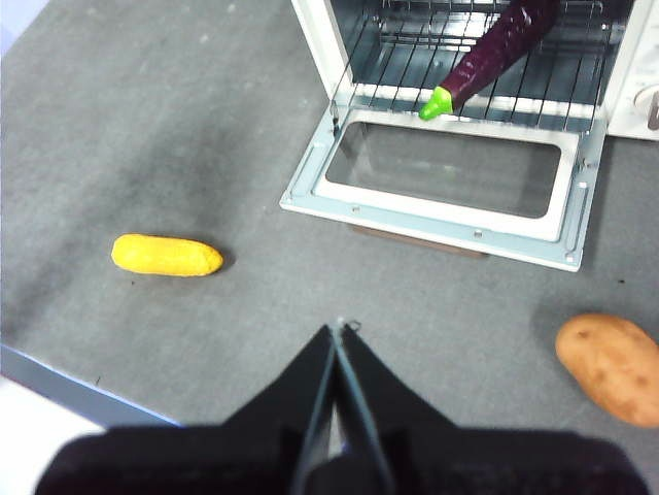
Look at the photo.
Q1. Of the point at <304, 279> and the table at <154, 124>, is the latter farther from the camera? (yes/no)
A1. yes

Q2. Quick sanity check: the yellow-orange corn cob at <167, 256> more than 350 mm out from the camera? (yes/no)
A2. yes

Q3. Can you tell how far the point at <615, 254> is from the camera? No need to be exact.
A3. The depth of the point at <615, 254> is 430 mm.

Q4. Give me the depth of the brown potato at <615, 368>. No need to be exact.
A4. The z-distance from the camera to the brown potato at <615, 368> is 339 mm.

